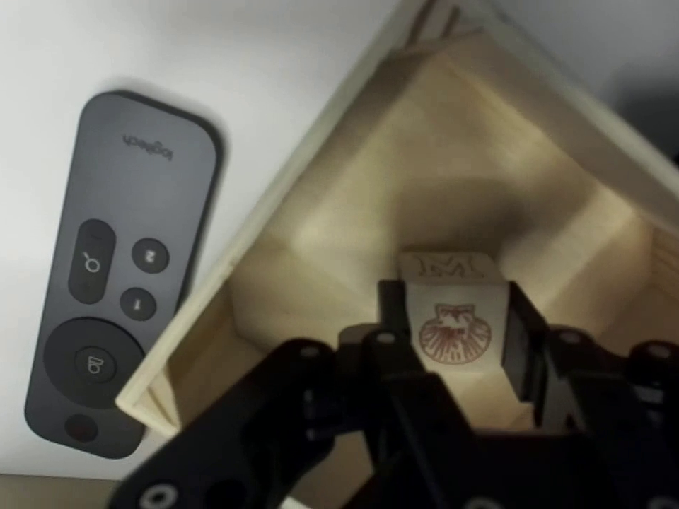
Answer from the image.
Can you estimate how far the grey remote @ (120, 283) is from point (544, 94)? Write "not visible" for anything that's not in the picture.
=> 15.0 cm.
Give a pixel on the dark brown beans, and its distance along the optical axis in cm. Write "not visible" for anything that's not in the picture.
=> not visible
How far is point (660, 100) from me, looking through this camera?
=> 16.5 cm.
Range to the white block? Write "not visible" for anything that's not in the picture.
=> 15.4 cm.
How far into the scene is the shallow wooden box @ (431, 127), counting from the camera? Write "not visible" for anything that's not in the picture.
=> 17.0 cm.
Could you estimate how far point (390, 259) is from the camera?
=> 18.5 cm.
